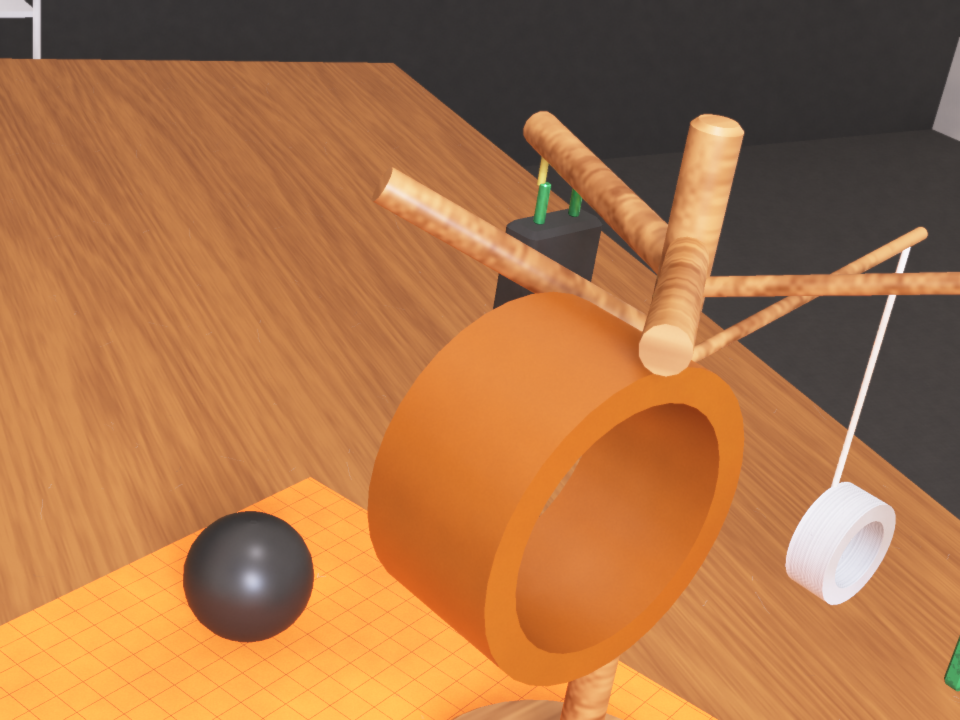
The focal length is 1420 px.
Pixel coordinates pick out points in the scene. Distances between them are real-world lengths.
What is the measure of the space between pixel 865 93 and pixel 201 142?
3119 millimetres

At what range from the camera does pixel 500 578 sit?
34.9cm

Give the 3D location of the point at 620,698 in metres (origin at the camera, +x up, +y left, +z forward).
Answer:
(-0.150, -0.062, 0.629)

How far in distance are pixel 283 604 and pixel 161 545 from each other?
0.349 ft

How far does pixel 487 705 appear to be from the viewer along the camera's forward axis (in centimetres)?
59.2

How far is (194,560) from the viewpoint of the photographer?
0.60 metres

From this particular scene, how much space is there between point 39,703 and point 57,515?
135mm

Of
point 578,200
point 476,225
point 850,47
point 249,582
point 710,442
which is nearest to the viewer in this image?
point 710,442

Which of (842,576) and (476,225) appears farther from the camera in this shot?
(842,576)

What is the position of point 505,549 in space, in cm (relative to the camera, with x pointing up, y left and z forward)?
(-4.6, -0.6, 34.5)

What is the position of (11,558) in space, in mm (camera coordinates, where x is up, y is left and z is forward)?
(-92, 216, 656)

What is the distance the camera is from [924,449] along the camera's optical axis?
94.27 inches

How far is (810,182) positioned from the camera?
3587 mm

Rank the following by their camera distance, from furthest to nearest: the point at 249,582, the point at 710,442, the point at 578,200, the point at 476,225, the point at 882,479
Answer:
the point at 882,479, the point at 249,582, the point at 578,200, the point at 476,225, the point at 710,442

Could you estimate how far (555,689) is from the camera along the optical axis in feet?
2.06

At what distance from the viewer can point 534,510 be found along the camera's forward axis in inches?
13.61

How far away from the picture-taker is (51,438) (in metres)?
0.75

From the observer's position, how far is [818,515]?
1.894ft

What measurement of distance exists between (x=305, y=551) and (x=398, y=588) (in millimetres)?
75

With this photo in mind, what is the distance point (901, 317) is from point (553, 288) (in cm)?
259.2

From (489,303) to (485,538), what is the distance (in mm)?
641

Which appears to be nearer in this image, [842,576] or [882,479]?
[842,576]

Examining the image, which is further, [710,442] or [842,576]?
[842,576]
